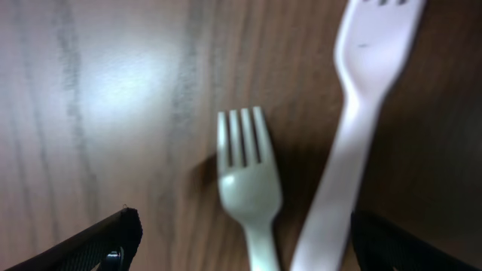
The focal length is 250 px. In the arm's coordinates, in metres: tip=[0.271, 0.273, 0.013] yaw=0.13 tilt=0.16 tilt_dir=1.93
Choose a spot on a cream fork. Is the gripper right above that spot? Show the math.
Cream fork: pixel (248, 181)
Going straight down, the gripper lands at: (242, 196)
Offset right in the picture ≈ 0.003 m
Offset up in the picture ≈ 0.008 m
Picture right, in the arm's axes = (cos(yaw), sin(yaw)) = (cos(0.13), sin(0.13)) = (0.992, 0.130)
Picture up, in the arm's axes = (-sin(yaw), cos(yaw)) = (-0.130, 0.992)
Move = offset right × picture right + offset up × picture up = 0.003 × (0.992, 0.130) + 0.008 × (-0.130, 0.992) = (0.002, 0.008) m
New position = tip + move = (0.271, 0.273) + (0.002, 0.008) = (0.273, 0.281) m
Length of the move = √(0.002² + 0.008²) = 0.008 m
Lined up (within 0.02 m)? 0.008 < 0.02, so yes
